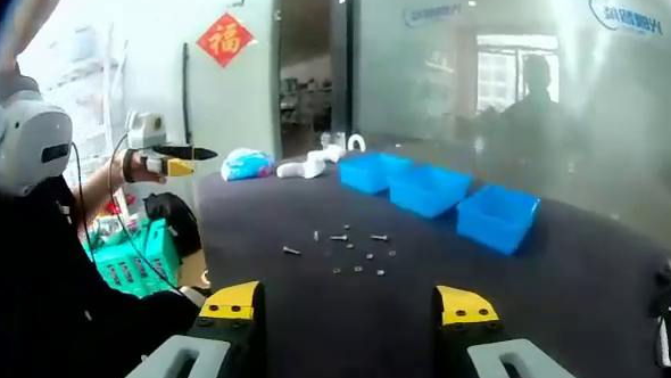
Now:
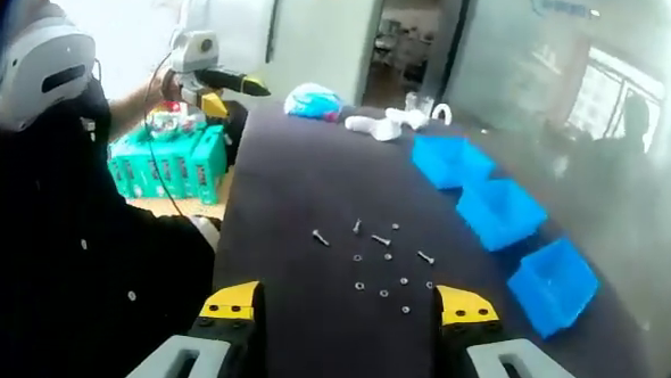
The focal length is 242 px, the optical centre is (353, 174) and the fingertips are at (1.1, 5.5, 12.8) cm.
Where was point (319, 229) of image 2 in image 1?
[287, 245]
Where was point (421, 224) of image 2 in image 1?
[367, 221]
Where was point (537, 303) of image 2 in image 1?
[488, 229]
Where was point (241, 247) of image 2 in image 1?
[230, 275]
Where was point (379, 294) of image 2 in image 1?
[354, 270]
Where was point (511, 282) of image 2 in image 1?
[459, 228]
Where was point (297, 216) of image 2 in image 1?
[266, 244]
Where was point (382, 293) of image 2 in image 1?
[356, 268]
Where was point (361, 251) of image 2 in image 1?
[327, 249]
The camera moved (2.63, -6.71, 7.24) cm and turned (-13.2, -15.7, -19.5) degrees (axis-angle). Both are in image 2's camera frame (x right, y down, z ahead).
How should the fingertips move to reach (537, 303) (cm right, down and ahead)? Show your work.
Match in image 1: (488, 229)
Lens distortion: too large to triangulate
Estimated depth ~ 20.8 cm
Right of the camera ~ 23.5 cm
Down from the camera ~ 16.4 cm
Offset = (right, down, depth) - fingertips = (23.5, 16.4, 20.8) - (1.1, 5.5, 12.8) = (22.4, 10.9, 8.0) cm
Between the fingers? no
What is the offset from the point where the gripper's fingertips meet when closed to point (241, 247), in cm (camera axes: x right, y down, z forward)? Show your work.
Match in image 1: (230, 275)
Lens distortion: large, but it has little effect on this depth
Corrected for the turn = (230, 275) rotated by (13.2, 15.7, 19.5) degrees = (294, 179)
Disparity in y = 179 - 247 = -68 px
Pixels from centre = 179 - 174 = 5 px
Depth = (focal length * move down - pixels from centre * move ahead) / disparity = (242 * (-6.71) - 5 * 7.24) / (-68) = (-1623.82 - 36.2) / (-68) = -1660.02 / (-68) = 24.4 cm
Right of the camera ~ -12.7 cm
Down from the camera ~ 8.2 cm
Offset = (right, down, depth) - fingertips = (-12.7, 8.2, 24.4) - (1.1, 5.5, 12.8) = (-13.8, 2.7, 11.6) cm
Between the fingers? no
